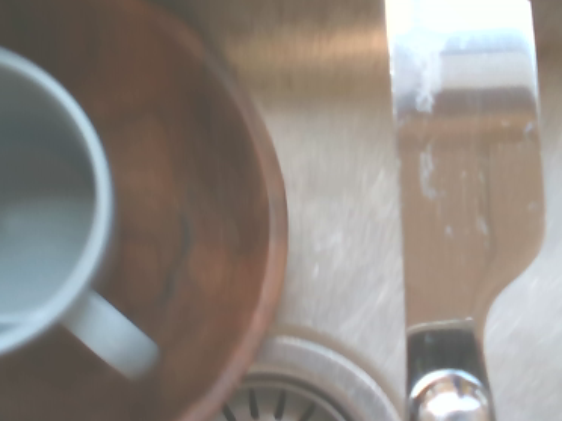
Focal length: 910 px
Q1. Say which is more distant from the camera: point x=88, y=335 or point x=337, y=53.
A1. point x=337, y=53

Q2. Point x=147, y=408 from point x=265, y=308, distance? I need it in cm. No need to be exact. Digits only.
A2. 6

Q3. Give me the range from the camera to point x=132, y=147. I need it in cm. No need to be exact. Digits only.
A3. 32

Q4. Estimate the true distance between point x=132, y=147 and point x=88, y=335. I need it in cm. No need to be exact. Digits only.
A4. 10

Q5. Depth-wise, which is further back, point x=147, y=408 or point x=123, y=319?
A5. point x=147, y=408

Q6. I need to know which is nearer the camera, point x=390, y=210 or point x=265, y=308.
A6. point x=265, y=308

